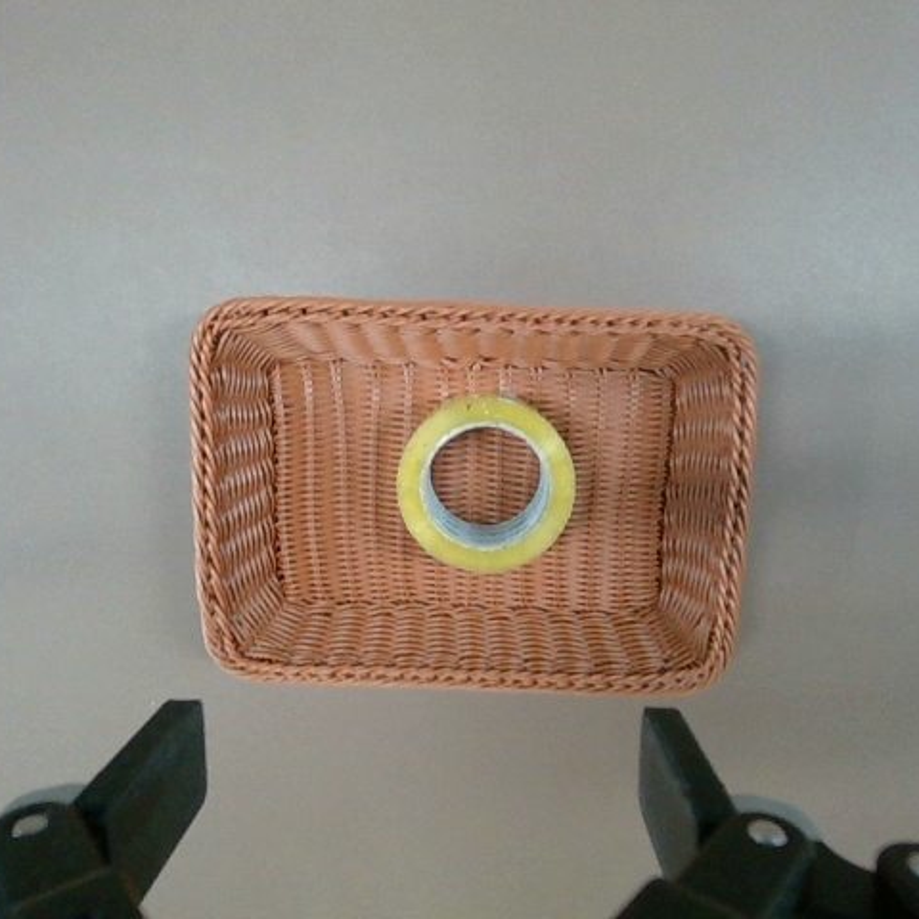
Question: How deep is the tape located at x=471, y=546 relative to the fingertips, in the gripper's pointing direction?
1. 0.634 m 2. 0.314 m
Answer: 2

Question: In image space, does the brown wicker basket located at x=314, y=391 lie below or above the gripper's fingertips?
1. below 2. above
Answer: 2

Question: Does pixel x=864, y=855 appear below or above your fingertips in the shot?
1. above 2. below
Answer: 2

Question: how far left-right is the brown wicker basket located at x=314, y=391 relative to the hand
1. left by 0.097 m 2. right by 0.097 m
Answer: 1

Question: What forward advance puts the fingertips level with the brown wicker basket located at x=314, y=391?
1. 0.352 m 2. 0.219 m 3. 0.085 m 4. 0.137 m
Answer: 1

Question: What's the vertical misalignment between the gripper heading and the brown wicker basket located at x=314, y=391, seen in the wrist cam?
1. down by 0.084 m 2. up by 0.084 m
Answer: 2

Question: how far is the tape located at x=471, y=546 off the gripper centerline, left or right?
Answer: Right by 0.010 m.

